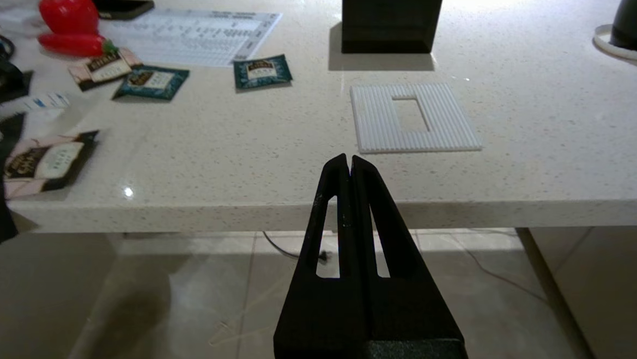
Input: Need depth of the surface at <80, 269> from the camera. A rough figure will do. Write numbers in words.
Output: One hundred thirteen centimetres.
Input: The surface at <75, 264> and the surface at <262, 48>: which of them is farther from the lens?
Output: The surface at <75, 264>.
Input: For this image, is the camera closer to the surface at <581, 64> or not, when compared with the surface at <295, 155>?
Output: No.
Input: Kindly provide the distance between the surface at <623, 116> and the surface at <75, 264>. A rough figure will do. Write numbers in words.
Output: One hundred thirty-four centimetres.
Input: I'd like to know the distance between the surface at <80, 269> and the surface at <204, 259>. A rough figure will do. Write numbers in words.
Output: Thirty-eight centimetres.
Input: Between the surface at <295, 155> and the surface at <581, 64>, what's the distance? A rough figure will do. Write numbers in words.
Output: Forty centimetres.
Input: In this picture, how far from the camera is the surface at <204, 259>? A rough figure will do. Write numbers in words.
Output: One hundred twenty-five centimetres.
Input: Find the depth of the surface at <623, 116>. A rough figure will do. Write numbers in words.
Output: Thirty-nine centimetres.
